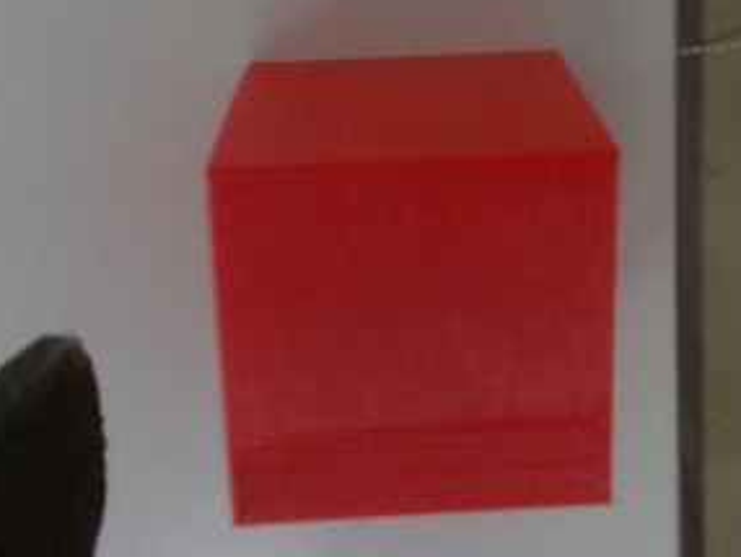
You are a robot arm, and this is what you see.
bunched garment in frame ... false
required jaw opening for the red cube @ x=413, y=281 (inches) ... 1.9
